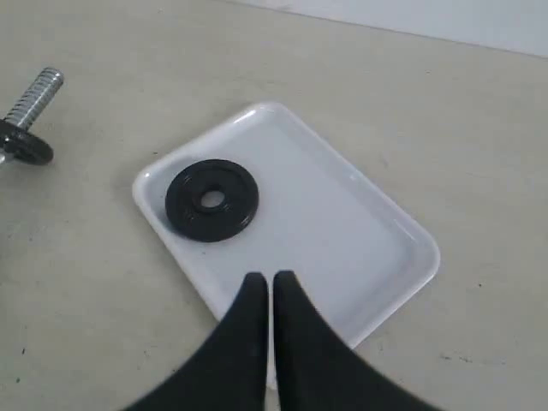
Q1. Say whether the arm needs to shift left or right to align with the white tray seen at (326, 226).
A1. right

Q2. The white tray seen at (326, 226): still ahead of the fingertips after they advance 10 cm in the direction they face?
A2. Yes.

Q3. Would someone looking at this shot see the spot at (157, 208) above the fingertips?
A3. Yes.

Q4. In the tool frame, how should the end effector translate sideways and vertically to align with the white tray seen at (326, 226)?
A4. Right: 5.5 cm, then down: 10.4 cm.

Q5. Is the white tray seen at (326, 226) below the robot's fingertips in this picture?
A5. No.

